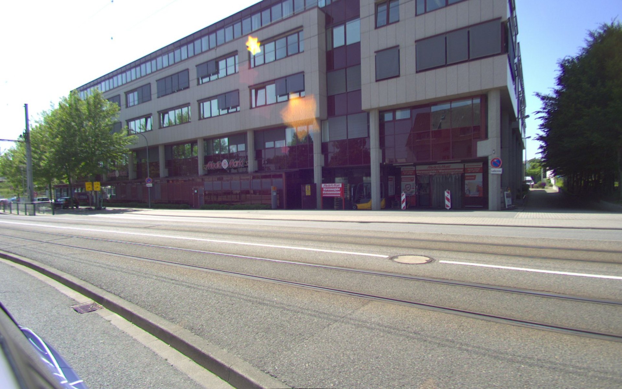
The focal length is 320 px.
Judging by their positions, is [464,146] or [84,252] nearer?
[84,252]

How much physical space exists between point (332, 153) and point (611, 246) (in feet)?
67.5

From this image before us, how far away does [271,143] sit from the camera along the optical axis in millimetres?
32989

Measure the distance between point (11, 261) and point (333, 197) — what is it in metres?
19.3

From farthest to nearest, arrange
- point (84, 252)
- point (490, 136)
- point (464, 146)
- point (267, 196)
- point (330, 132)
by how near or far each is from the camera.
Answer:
point (267, 196), point (330, 132), point (490, 136), point (464, 146), point (84, 252)

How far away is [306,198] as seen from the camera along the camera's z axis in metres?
25.0

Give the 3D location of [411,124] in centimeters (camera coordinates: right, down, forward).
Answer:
(730, -463, 2229)

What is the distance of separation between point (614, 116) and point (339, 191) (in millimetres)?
15453

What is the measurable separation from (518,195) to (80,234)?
4059cm

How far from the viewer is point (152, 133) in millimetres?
38840

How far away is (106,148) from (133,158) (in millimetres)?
11283

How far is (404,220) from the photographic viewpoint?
13457 millimetres

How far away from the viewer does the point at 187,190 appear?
110 ft

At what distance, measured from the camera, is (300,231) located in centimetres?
1016

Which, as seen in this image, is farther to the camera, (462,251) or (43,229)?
(43,229)

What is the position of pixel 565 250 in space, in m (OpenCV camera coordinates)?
(4.85, 1.04, 6.04)

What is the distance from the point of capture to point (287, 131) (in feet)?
94.7

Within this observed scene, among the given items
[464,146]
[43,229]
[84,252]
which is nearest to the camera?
[84,252]

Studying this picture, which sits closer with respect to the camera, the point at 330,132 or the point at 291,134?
the point at 330,132

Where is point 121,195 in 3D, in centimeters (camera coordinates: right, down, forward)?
(-2331, 29, 4093)

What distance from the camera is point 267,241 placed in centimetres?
860

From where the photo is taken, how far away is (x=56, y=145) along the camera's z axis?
108 feet

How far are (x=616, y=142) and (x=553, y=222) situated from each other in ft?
29.7
